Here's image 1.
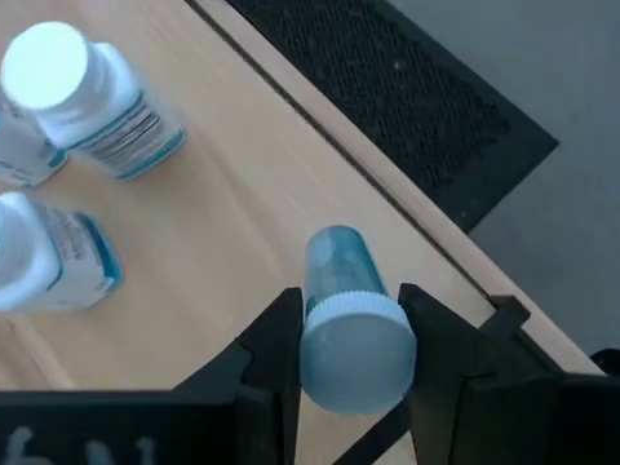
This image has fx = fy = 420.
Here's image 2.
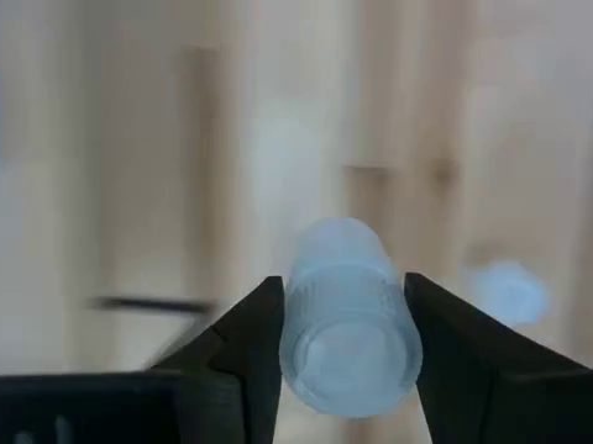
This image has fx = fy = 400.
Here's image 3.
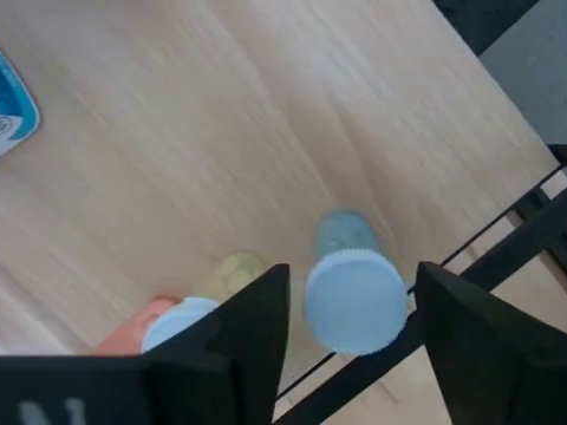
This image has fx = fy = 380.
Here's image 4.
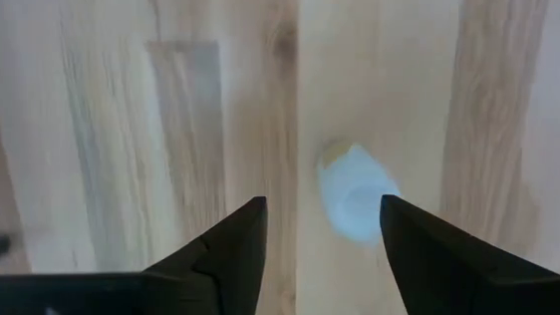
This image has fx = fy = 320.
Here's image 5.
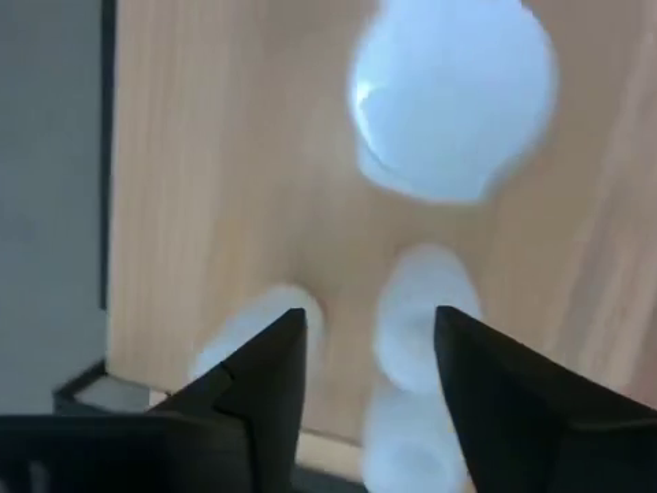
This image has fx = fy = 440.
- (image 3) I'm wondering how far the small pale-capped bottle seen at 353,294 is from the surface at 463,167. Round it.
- 8 cm
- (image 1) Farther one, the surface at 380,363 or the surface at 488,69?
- The surface at 488,69
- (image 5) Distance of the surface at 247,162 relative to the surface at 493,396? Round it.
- 14 cm
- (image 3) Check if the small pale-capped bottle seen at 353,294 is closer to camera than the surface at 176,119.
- Yes
